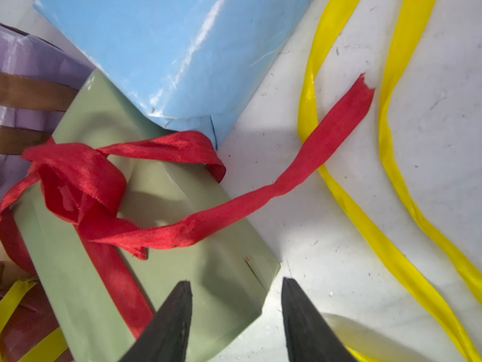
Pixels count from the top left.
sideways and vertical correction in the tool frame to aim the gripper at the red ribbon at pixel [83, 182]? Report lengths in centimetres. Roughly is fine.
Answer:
7 centimetres to the left, 4 centimetres up
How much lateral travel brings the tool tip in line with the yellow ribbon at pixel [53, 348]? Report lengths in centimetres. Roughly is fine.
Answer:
14 centimetres to the left
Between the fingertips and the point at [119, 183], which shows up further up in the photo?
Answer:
the point at [119, 183]
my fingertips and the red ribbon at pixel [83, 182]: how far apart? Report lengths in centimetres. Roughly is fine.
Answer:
9 centimetres
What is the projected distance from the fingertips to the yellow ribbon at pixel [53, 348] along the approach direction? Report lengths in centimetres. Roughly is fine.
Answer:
2 centimetres
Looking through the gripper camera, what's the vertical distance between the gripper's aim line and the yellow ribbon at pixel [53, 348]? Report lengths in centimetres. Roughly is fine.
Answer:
9 centimetres down
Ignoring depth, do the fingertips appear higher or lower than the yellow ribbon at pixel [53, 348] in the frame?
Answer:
higher
